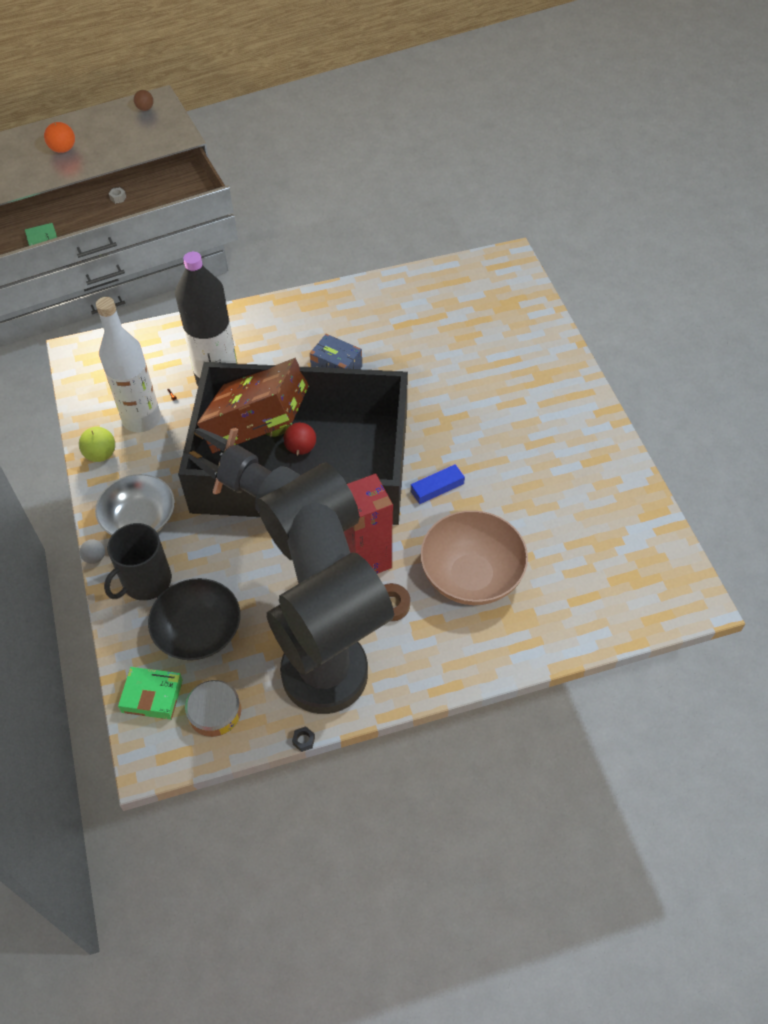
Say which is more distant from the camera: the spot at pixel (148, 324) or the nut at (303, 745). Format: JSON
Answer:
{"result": "spot at pixel (148, 324)"}
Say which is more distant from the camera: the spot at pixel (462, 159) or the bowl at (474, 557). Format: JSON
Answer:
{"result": "spot at pixel (462, 159)"}
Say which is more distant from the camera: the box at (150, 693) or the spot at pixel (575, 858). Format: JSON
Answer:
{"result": "spot at pixel (575, 858)"}
